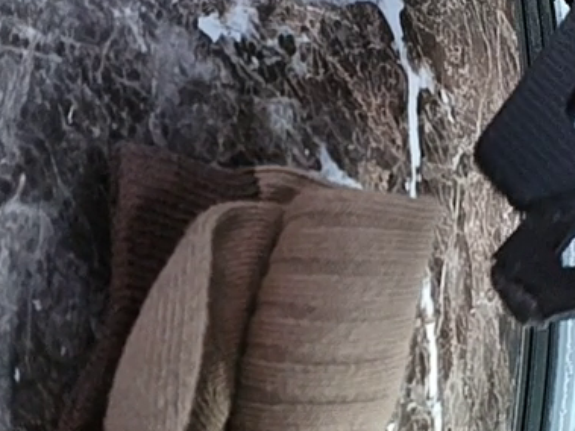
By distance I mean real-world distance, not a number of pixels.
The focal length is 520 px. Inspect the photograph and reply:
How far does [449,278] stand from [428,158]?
0.040 metres

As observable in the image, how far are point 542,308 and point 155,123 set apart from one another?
8.3cm

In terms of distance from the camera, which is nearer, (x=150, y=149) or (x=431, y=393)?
(x=150, y=149)

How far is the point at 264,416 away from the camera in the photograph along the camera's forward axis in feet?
0.248

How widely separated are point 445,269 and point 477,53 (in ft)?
0.317

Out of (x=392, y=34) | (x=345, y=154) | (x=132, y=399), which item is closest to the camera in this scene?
(x=132, y=399)

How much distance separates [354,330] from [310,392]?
1.2 cm

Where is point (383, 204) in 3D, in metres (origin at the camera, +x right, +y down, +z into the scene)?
(0.016, -0.002, 0.085)

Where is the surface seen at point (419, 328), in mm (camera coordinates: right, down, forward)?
(40, 34, 152)

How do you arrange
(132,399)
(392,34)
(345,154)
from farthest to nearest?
(392,34) > (345,154) > (132,399)

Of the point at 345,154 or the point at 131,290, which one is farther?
the point at 345,154

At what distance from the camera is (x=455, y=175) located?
0.175 m

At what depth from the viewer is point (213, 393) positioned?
0.242ft

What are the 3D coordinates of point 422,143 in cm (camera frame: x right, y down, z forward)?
(4.3, -2.3, 16.1)

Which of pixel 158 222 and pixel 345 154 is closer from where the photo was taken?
pixel 158 222

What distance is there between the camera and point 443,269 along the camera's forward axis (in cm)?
16.4

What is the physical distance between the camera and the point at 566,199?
0.212ft

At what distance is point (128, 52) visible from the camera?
9.1 centimetres

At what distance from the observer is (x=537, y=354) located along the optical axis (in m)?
0.226

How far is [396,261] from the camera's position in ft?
0.279

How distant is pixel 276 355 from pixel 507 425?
0.171 meters

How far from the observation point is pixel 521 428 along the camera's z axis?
211 millimetres

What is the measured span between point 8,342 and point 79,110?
0.040 m
